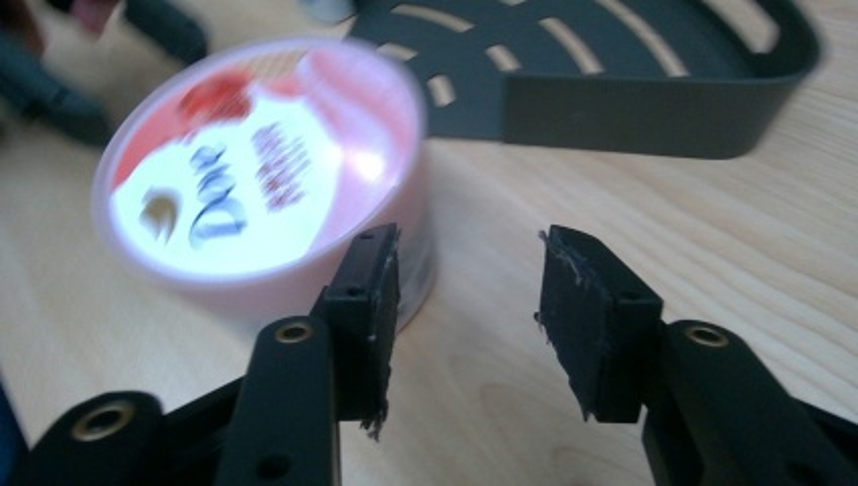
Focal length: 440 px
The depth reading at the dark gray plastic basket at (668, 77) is 0.17 m.
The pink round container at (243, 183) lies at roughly 0.12 m from the camera.
